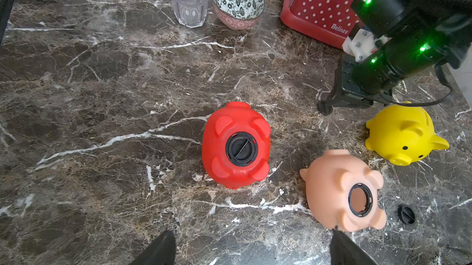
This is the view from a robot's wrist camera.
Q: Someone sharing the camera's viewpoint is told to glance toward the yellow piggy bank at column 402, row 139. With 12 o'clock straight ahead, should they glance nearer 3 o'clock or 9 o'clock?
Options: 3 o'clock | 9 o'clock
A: 3 o'clock
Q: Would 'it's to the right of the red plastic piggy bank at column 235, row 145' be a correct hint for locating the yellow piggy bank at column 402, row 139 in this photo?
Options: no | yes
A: yes
